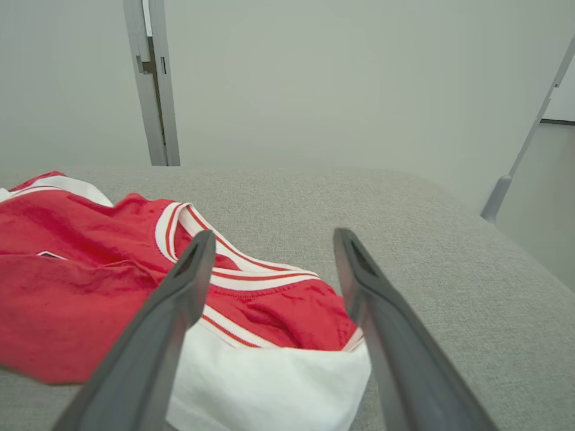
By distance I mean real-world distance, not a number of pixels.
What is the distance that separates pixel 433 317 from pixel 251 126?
61.8 centimetres

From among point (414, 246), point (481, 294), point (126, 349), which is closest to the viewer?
point (126, 349)

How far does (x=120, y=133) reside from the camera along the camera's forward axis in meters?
0.704

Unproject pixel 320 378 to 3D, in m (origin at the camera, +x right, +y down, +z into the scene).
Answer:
(0.018, 0.089, 0.163)

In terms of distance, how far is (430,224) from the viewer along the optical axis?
0.382 m

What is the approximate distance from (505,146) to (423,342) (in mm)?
1017

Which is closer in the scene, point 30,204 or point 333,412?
point 333,412

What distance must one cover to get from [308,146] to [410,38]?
0.335 metres

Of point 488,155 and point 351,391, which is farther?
point 488,155

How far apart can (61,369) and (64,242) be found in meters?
0.094

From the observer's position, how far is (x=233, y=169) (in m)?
0.463

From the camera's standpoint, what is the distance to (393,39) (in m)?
0.689

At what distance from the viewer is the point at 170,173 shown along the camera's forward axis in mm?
429

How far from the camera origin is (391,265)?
301mm

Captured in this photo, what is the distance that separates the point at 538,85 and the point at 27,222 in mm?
1081

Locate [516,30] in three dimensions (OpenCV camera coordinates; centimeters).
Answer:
(53.8, -43.6, 71.2)

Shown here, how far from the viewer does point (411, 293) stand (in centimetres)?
27.4

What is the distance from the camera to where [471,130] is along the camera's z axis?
83.1cm

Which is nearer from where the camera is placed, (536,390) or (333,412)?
(333,412)

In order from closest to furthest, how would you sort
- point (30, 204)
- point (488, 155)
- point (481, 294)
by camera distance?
point (30, 204) < point (481, 294) < point (488, 155)

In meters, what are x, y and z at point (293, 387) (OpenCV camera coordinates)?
(0.003, 0.092, 0.157)

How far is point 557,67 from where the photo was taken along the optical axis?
0.769 meters

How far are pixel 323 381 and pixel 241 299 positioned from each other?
0.084 m
